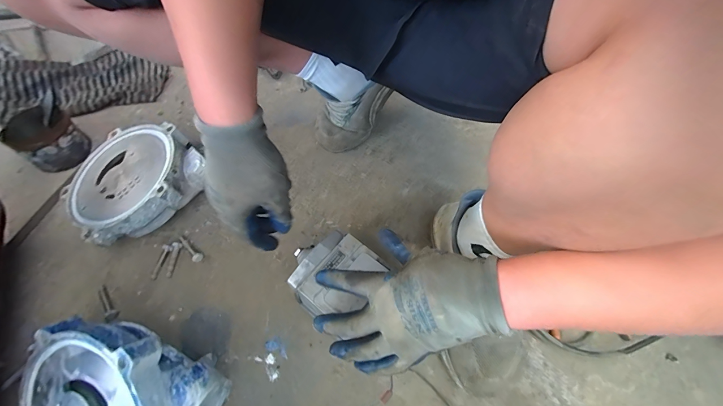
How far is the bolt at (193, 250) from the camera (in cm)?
53.7
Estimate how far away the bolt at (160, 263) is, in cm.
52.0
